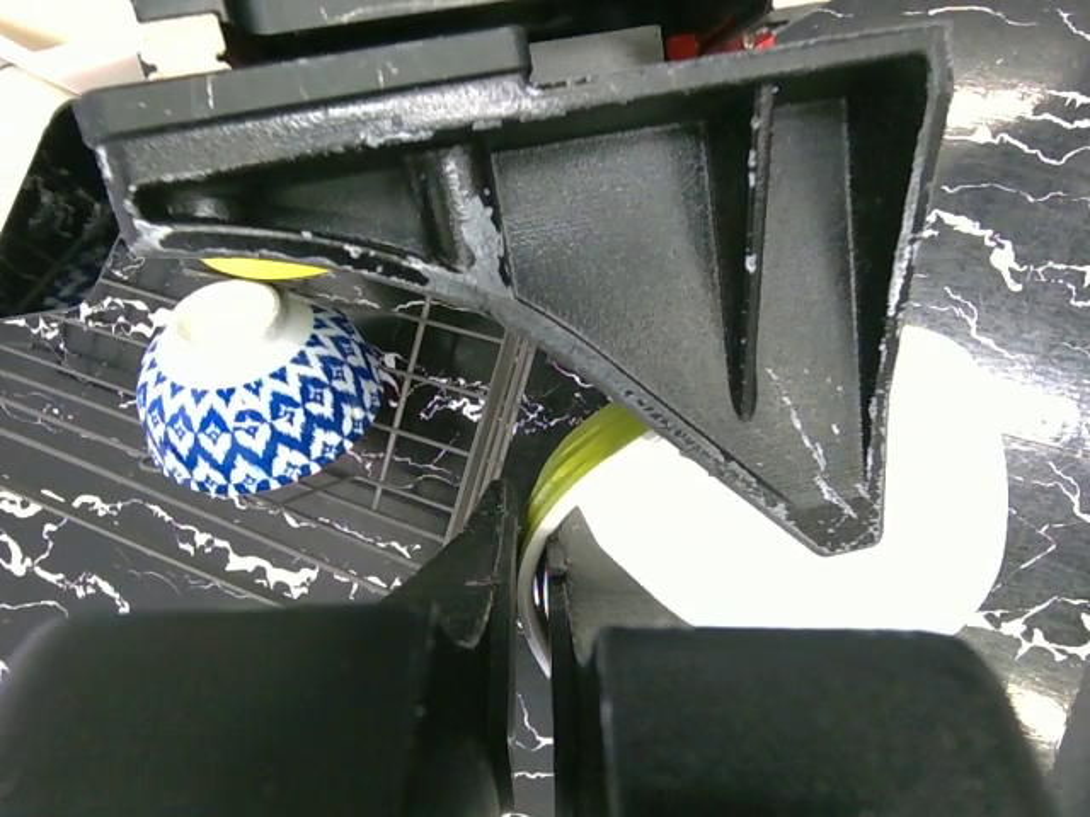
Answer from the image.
Q1. Could a parallel gripper set to 4 cm close around the blue-patterned bowl seen at (x=259, y=387)? Return a boolean.
A1. false

Q2. Estimate depth: the blue-patterned bowl seen at (x=259, y=387). Use cm. Tell me briefly.
A2. The blue-patterned bowl seen at (x=259, y=387) has a depth from the camera of 28.3 cm.

